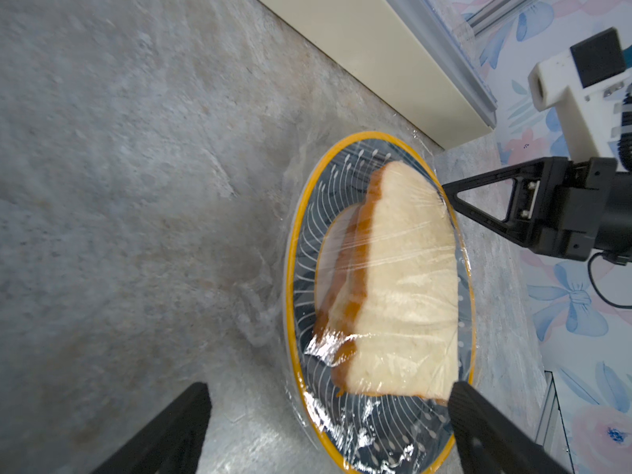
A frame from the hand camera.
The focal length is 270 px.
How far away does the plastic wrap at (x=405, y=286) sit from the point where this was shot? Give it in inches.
6.1 inches
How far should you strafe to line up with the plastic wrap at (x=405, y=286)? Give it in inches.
right 1.7 inches
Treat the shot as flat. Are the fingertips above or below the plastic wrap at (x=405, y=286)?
below
